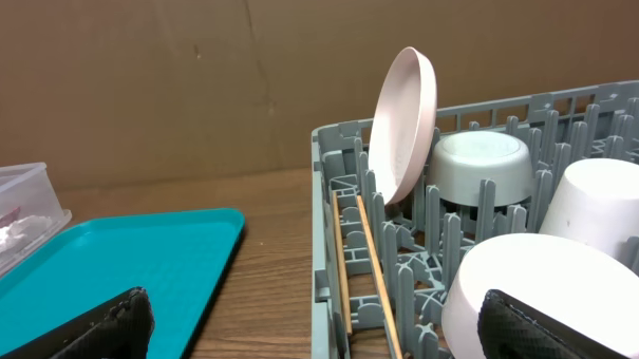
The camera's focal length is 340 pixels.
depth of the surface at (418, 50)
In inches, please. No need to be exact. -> 21 in
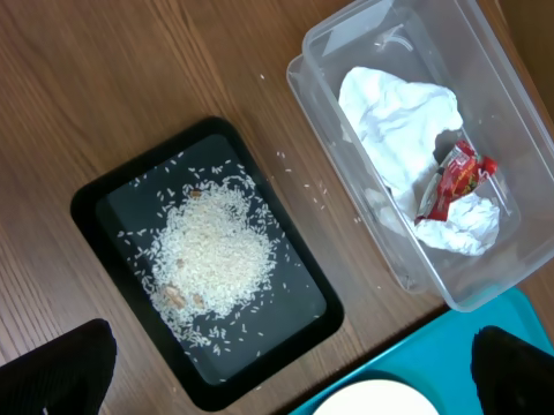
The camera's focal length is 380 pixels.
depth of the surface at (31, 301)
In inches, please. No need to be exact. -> 16 in
